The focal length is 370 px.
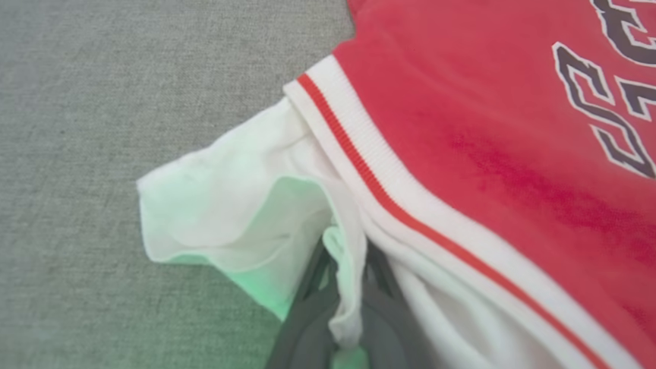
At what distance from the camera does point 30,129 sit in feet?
0.467

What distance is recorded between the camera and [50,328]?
0.105 meters

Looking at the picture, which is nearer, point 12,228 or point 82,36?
point 12,228

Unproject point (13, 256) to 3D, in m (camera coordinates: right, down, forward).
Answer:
(-0.096, 0.022, 0.116)

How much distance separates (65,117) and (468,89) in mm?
149

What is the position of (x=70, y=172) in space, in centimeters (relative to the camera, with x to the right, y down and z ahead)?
(-8.8, -0.4, 13.1)

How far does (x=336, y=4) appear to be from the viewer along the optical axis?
0.589ft

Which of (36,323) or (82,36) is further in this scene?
(82,36)

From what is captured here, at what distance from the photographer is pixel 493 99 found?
125 millimetres

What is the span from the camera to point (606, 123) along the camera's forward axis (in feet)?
0.410

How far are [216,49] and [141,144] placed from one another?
0.054 meters

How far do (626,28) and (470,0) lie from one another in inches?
2.98

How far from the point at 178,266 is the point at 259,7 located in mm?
129

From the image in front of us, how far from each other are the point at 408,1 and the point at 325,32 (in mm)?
39

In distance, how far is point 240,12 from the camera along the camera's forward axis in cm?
17.7

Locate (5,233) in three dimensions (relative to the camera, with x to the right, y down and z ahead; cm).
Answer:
(-10.1, 1.5, 12.0)

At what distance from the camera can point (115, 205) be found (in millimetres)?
124

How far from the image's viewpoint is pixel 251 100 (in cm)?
14.6

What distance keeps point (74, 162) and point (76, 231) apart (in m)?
0.028

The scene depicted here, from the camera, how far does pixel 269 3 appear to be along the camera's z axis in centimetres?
18.1
